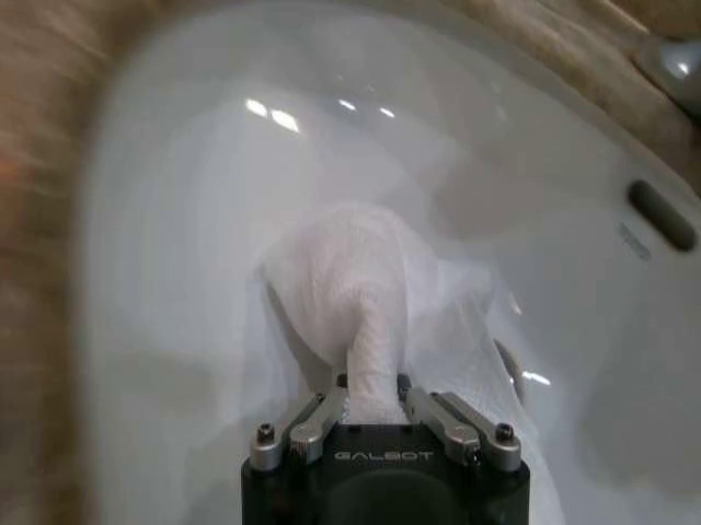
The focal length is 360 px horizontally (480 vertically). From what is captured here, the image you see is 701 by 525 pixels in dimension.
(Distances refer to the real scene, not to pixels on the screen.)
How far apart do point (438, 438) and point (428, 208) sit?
0.219 m

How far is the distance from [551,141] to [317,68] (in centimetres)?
20.2

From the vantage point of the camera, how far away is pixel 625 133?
0.257m

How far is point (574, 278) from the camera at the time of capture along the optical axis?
11.75 inches

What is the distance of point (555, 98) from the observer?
28.9 centimetres

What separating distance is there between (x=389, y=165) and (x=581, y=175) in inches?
6.20

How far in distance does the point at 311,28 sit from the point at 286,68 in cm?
3.3

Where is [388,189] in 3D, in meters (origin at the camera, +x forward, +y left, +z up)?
(0.327, -0.030, 0.051)

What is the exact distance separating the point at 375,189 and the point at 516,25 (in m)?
0.148

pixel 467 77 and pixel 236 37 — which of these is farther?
pixel 467 77

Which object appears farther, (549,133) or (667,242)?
(549,133)

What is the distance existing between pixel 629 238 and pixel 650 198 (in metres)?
0.025

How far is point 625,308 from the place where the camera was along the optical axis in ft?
0.908

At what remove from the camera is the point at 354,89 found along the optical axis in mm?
315

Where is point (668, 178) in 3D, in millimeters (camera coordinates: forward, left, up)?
(245, -214, 43)

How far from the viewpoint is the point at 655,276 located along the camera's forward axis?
0.258 metres

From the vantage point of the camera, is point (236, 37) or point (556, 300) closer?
point (236, 37)

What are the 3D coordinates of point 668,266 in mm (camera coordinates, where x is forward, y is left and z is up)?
(252, -221, -2)

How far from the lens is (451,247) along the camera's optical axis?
328 millimetres

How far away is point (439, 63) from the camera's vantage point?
1.054 feet

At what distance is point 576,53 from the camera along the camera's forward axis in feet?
0.887
